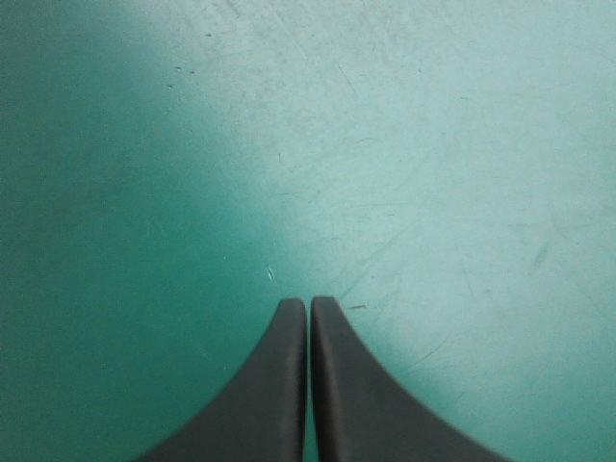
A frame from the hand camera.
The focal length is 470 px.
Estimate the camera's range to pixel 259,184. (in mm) Around 286 mm
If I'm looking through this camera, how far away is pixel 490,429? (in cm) Around 24 cm
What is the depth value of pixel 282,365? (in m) Around 0.08 m
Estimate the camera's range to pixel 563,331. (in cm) Around 24 cm
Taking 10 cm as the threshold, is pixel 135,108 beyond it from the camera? Yes
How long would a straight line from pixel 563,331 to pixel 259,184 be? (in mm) Around 181 mm
